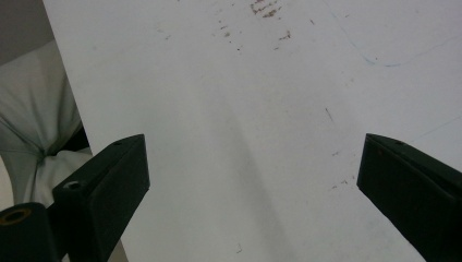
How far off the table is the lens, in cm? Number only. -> 23.6
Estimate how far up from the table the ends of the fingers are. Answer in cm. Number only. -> 12.4
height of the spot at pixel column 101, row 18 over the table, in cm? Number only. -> 0.0
